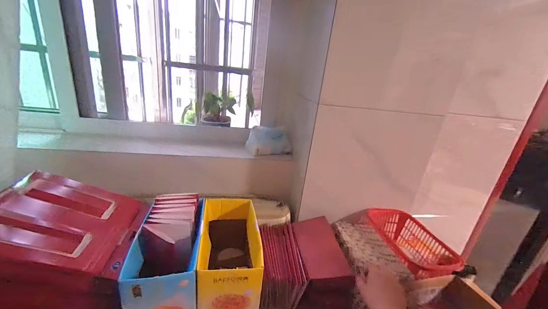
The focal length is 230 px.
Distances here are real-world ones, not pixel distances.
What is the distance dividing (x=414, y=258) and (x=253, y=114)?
810mm

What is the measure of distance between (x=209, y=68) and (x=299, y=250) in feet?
2.739

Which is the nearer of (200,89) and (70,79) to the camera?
(70,79)

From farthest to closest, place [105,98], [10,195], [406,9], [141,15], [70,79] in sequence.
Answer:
[141,15]
[105,98]
[70,79]
[406,9]
[10,195]

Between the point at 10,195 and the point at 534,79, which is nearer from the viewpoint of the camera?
the point at 10,195

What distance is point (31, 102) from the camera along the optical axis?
554 millimetres

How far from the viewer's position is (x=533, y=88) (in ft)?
2.614

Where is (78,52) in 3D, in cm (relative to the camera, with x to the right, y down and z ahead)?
(-55.9, -29.1, 65.7)

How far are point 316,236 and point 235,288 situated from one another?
9.81 inches

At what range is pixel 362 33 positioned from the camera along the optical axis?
607 millimetres

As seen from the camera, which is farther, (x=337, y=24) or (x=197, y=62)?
(x=197, y=62)

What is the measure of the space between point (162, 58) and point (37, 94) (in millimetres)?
466

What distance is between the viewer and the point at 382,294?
1.333 feet

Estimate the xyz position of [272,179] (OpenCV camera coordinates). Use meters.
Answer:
(-0.006, 0.079, 0.728)

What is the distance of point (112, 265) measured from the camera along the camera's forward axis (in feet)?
1.274

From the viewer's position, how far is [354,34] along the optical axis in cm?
61.1

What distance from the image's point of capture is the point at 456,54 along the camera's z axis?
0.548 metres

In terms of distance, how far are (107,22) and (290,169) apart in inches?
27.44

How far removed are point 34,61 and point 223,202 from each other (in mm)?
550

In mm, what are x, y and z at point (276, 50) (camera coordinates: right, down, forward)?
(7, -326, 724)

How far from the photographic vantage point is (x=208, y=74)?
3.334ft

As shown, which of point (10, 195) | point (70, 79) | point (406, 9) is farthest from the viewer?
point (70, 79)

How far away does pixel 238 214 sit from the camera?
585mm
